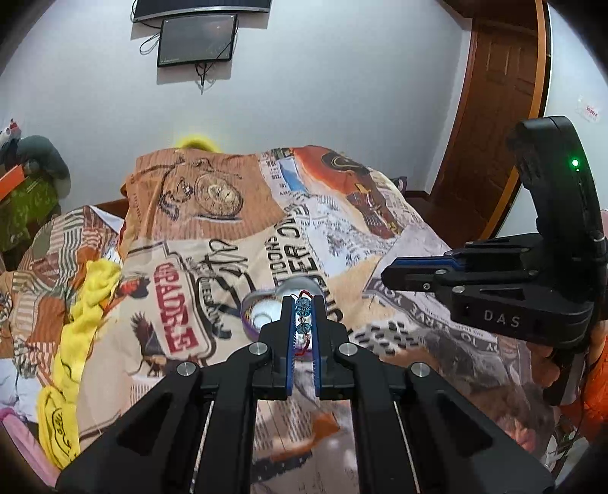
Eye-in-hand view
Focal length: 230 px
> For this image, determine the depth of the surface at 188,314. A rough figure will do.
10 inches
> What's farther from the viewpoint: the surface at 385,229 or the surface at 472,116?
The surface at 472,116
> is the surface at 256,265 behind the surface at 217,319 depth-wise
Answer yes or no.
Yes
